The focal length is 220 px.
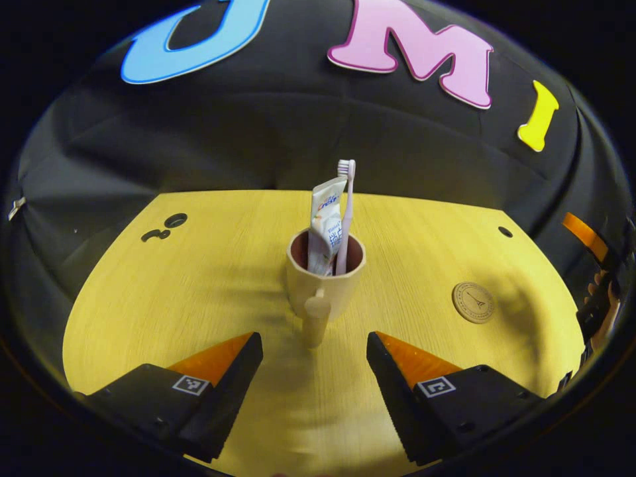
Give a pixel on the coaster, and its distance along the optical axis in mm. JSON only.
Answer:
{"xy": [473, 302], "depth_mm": 256}

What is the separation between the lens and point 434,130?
0.321 metres

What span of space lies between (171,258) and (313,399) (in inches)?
12.33

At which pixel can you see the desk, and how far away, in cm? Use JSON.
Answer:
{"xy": [192, 291], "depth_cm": 24.6}

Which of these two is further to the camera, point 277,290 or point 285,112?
point 285,112

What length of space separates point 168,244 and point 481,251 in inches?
24.72

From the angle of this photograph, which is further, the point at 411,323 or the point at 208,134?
the point at 208,134

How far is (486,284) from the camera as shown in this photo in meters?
0.288

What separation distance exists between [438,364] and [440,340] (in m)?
0.172

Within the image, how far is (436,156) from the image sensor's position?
37.4cm

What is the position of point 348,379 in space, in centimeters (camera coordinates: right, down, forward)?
(3.3, 16.8, 17.5)

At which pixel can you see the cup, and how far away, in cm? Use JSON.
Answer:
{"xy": [324, 281], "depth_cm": 17.4}

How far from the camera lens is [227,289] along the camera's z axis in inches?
10.19

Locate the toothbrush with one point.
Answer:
(348, 214)

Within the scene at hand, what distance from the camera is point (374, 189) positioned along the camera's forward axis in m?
0.474

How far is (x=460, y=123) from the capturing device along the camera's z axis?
0.297 m

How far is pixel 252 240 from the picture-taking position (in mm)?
345

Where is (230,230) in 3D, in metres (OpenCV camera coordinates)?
(-0.159, -0.018, 0.362)

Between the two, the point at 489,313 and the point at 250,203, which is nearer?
the point at 489,313

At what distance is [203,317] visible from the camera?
0.219 meters

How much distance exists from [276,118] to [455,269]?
0.440 metres
